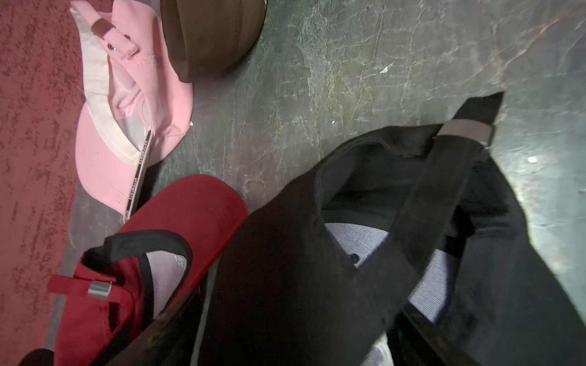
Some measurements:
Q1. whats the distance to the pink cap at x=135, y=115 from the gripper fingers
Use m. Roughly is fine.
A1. approx 0.38 meters

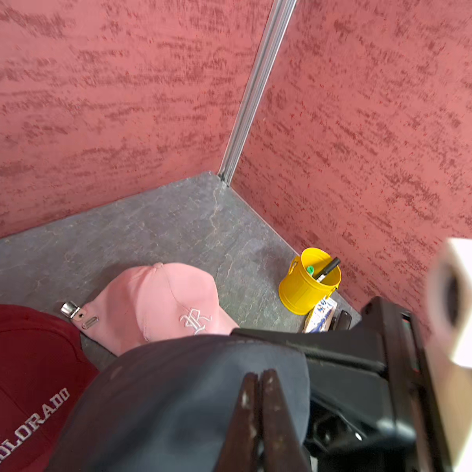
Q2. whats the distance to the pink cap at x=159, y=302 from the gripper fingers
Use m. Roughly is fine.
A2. approx 0.37 meters

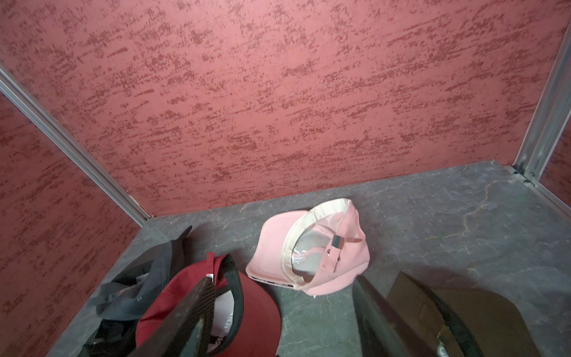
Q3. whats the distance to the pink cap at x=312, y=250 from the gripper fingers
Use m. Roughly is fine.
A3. approx 0.37 meters

